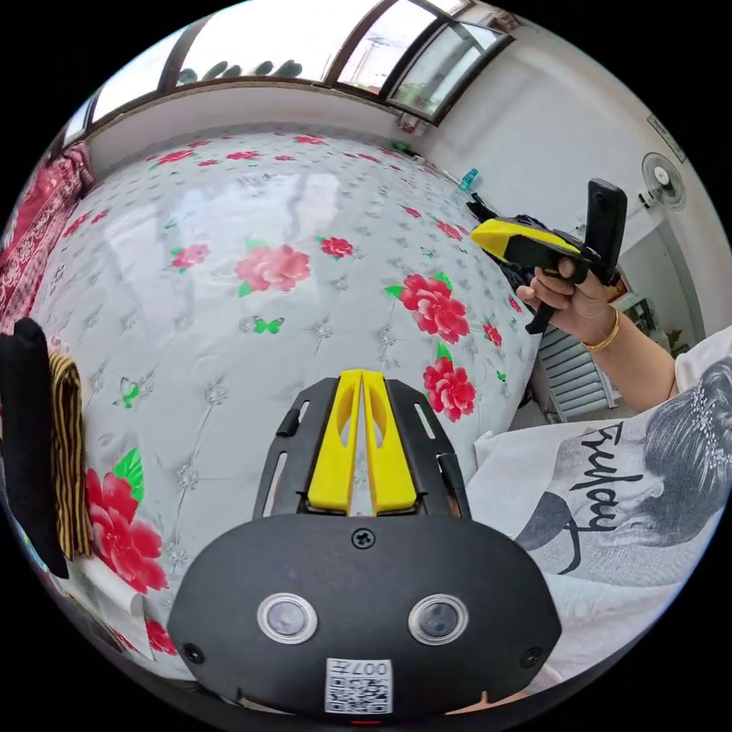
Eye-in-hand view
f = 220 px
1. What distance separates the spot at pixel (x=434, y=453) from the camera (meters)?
approximately 0.077 meters
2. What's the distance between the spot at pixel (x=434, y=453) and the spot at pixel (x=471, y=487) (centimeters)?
approximately 32.3 centimeters
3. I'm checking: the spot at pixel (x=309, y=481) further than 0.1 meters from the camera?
no
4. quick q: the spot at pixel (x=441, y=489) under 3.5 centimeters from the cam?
no
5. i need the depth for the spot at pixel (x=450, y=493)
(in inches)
approximately 2.5 inches
